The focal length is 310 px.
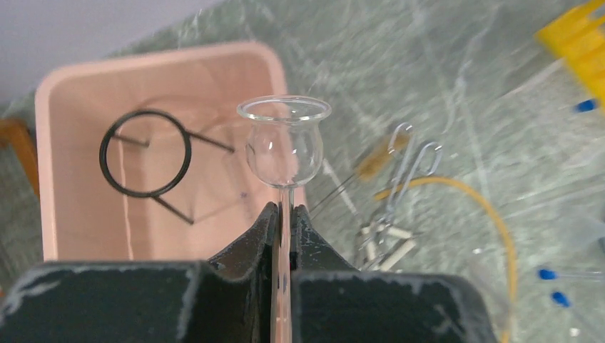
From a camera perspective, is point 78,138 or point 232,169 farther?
point 232,169

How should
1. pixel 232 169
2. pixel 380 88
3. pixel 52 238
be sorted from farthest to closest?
pixel 380 88 > pixel 232 169 > pixel 52 238

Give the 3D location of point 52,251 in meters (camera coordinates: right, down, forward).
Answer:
(-0.203, 0.063, 0.247)

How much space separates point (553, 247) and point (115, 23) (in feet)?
2.125

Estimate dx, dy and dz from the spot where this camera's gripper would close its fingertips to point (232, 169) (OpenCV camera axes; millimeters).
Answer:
(-84, -22, 256)

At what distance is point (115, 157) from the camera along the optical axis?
0.369 meters

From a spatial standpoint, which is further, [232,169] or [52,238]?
[232,169]

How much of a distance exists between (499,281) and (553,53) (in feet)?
1.131

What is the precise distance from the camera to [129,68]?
271 mm

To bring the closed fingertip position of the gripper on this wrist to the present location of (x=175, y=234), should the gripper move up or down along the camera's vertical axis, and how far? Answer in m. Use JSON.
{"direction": "down", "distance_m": 0.060}

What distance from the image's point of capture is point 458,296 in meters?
0.032

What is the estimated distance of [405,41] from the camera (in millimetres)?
446

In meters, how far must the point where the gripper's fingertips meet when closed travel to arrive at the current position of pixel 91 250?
0.245

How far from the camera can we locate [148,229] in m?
0.388

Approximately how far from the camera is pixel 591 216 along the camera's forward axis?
421 mm

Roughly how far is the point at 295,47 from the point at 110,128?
0.873 ft

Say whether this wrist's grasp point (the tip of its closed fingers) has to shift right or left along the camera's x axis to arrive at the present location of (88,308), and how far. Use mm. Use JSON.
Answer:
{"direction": "left", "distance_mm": 16}

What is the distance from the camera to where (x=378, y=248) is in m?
0.400

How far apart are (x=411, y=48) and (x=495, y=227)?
0.275 meters

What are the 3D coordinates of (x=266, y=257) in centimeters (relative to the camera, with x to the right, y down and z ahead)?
(-1.0, 2.4, 8.6)

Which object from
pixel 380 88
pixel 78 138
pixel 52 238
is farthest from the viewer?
pixel 380 88

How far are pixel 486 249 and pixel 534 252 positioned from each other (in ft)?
0.219

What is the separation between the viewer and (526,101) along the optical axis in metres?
0.440

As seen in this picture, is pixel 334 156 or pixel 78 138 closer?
pixel 78 138

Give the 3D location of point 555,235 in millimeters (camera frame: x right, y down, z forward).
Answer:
(346, 84, 414)

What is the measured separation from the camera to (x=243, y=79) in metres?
0.319

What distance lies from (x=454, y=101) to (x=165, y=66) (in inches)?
14.81
